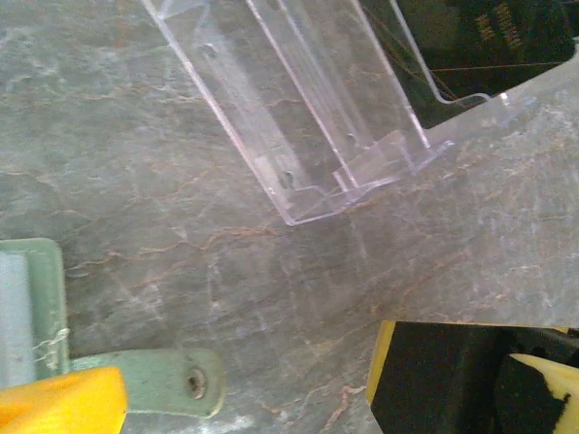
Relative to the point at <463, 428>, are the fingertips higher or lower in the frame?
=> higher
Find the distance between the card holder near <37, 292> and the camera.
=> 0.126 m
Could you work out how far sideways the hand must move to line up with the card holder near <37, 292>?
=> 0.091 m to the left
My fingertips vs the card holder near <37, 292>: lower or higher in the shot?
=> lower
